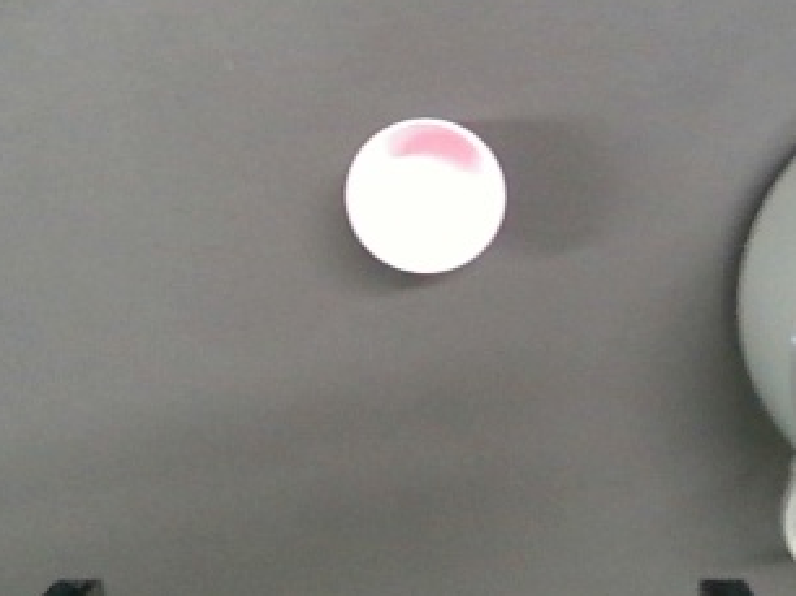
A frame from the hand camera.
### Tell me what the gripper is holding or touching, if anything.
The gripper does not appear to be holding or touching anything.

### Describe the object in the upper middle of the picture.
A round white object with a pink patch

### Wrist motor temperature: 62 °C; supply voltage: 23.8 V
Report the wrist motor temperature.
62 °C

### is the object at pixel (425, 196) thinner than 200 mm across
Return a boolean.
True

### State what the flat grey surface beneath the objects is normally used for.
It is normally used for supporting things placed on it.

